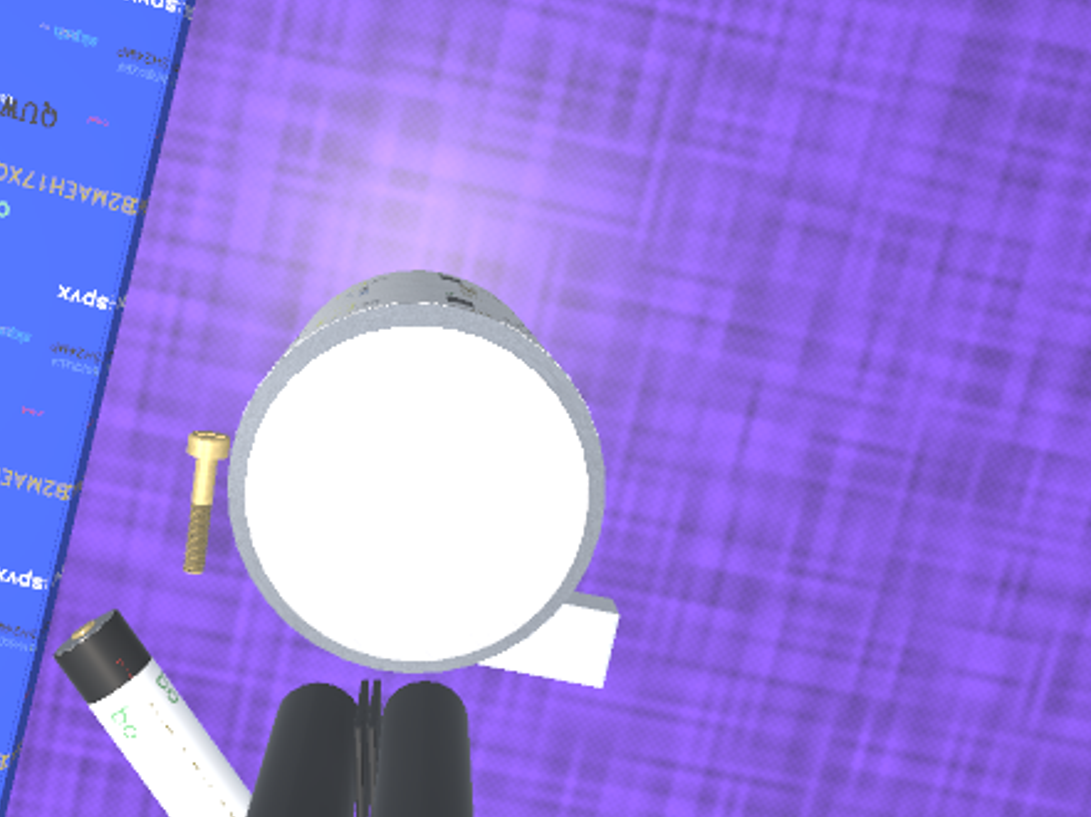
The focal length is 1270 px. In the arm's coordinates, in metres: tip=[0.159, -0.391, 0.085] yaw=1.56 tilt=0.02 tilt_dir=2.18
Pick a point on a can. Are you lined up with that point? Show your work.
Can: at (416, 479)
Going straight down, the gripper lands at: (384, 564)
Error right in the image ≈ 0.007 m
Error up in the image ≈ 0.017 m
Image right, in the arm's axes = (cos(yaw), sin(yaw)) = (cos(1.56), sin(1.56)) = (0.011, 1.000)
Image up, in the arm's axes = (-sin(yaw), cos(yaw)) = (-1.000, 0.011)
Move = error right · image right + error up · image up = 0.007 · (0.011, 1.000) + 0.017 · (-1.000, 0.011) = (-0.017, 0.007) m
New position = tip + move = (0.159, -0.391) + (-0.017, 0.007) = (0.142, -0.384) m
Length of the move = √((-0.017)² + 0.007²) = 0.018 m
Lined up (within 0.02 m)? 0.018 < 0.02, so yes
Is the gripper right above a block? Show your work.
Block: at (567, 642)
Going straight down, the gripper lands at: (384, 564)
Error right in the image ≈ 0.048 m
Error up in the image ≈ -0.051 m
Image right, in the arm's axes = (cos(yaw), sin(yaw)) = (cos(1.56), sin(1.56)) = (0.011, 1.000)
Image up, in the arm's axes = (-sin(yaw), cos(yaw)) = (-1.000, 0.011)
Move = error right · image right + error up · image up = 0.048 · (0.011, 1.000) + (-0.051) · (-1.000, 0.011) = (0.052, 0.047) m
New position = tip + move = (0.159, -0.391) + (0.052, 0.047) = (0.211, -0.344) m
Length of the move = √(0.052² + 0.047²) = 0.070 m
Lined up (within 0.02 m)? 0.070 ≥ 0.02, so no
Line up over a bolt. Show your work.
Bolt: at (204, 488)
Going straight down, the gripper lands at: (384, 564)
Error right in the image ≈ -0.051 m
Error up in the image ≈ -0.009 m (measured parallel to the ground, though from here the point appears above the landing spot)
Image right, in the arm's axes = (cos(yaw), sin(yaw)) = (cos(1.56), sin(1.56)) = (0.011, 1.000)
Image up, in the arm's axes = (-sin(yaw), cos(yaw)) = (-1.000, 0.011)
Move = error right · image right + error up · image up = -0.051 · (0.011, 1.000) + (-0.009) · (-1.000, 0.011) = (0.008, -0.051) m
New position = tip + move = (0.159, -0.391) + (0.008, -0.051) = (0.167, -0.442) m
Length of the move = √(0.008² + (-0.051)²) = 0.052 m
Already lined up (within 0.02 m)? 0.052 ≥ 0.02, so no
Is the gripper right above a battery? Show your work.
Battery: at (152, 724)
Going straight down, the gripper lands at: (384, 564)
Error right in the image ≈ -0.066 m
Error up in the image ≈ -0.071 m
Image right, in the arm's axes = (cos(yaw), sin(yaw)) = (cos(1.56), sin(1.56)) = (0.011, 1.000)
Image up, in the arm's axes = (-sin(yaw), cos(yaw)) = (-1.000, 0.011)
Move = error right · image right + error up · image up = -0.066 · (0.011, 1.000) + (-0.071) · (-1.000, 0.011) = (0.070, -0.067) m
New position = tip + move = (0.159, -0.391) + (0.070, -0.067) = (0.229, -0.458) m
Length of the move = √(0.070² + (-0.067)²) = 0.097 m
Lined up (within 0.02 m)? 0.097 ≥ 0.02, so no
